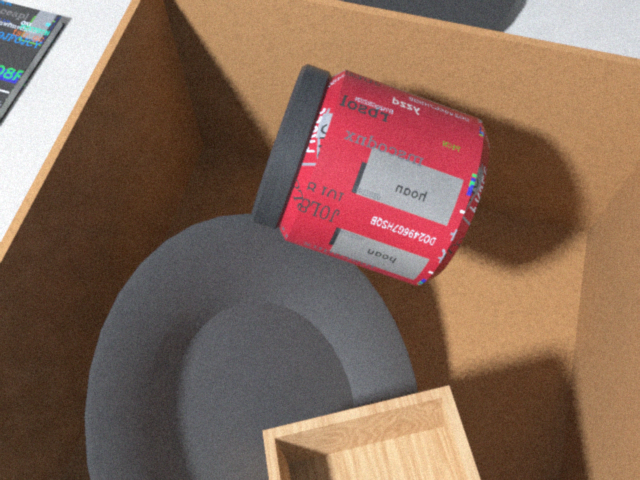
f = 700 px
In this image, the depth of the jar at [373, 175] is roughly 30.3 centimeters.
The range from the camera to point [291, 295] is 36.8 centimeters.
The range from the camera to point [193, 286] is 32.3 centimeters.
Along the camera's viewing axis, point [255, 3] is 38.5 centimeters out.
Of point [212, 87] and point [112, 12], the lower depth value goes to point [212, 87].
The depth at point [308, 373] is 36.4 centimeters.
